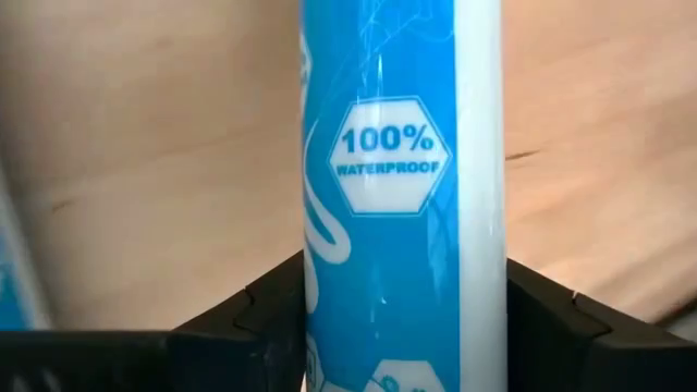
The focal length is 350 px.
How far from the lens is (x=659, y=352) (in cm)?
4.0

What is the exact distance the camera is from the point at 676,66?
234mm

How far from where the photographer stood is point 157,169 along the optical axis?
5.12 inches

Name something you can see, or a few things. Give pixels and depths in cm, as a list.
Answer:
- glossy tube [398,196]: 6.4 cm

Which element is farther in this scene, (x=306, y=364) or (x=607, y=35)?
(x=607, y=35)

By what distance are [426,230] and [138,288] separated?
0.129 m

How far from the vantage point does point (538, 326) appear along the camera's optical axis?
63 millimetres

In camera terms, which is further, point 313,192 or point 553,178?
point 553,178

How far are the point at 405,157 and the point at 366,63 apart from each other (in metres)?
0.019

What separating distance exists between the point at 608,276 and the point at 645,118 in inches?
5.05

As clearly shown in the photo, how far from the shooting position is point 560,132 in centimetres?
20.9

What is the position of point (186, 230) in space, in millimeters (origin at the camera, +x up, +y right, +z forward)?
(-12, -66, 141)

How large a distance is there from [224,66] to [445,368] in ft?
0.395

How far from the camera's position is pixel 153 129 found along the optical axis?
125 mm

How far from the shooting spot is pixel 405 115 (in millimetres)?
63

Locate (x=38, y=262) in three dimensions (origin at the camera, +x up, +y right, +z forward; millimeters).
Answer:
(-22, -111, 124)

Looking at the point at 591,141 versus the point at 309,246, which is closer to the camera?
the point at 309,246

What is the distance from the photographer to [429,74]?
0.207ft
